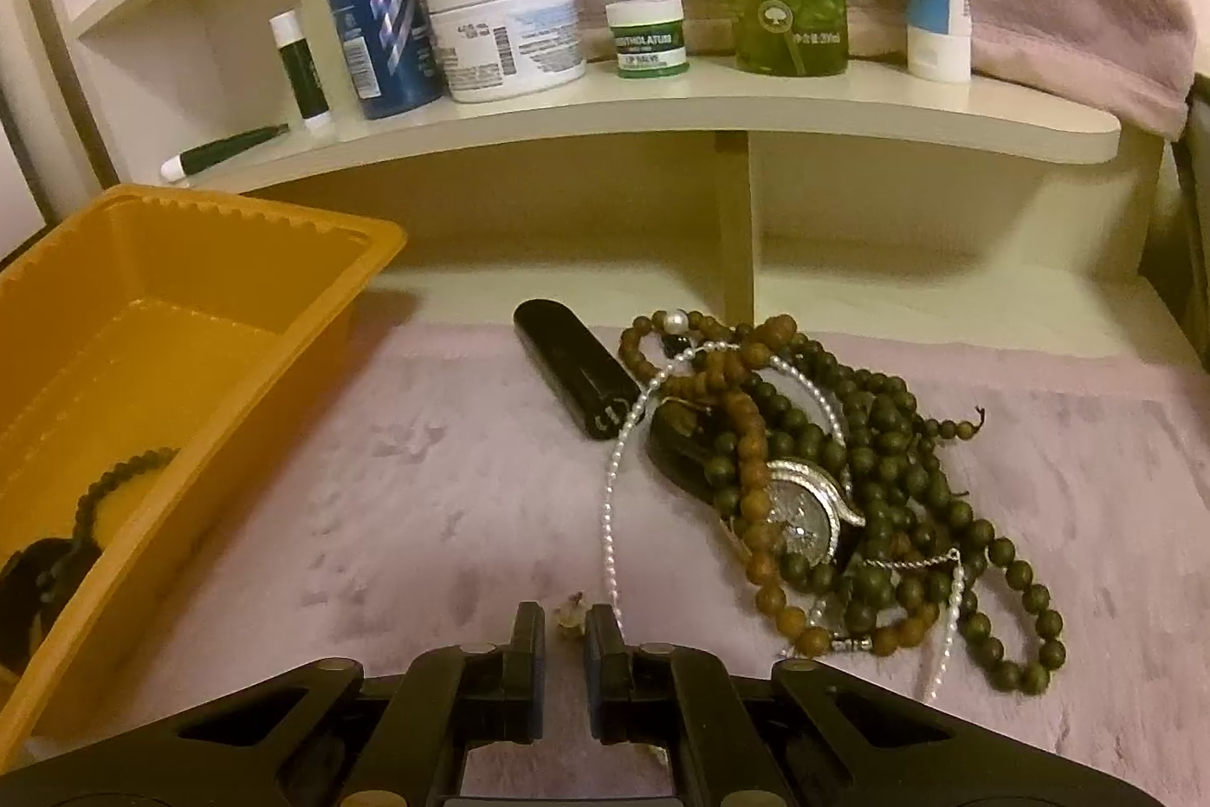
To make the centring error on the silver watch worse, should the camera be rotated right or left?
left
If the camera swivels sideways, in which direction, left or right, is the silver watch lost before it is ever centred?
left
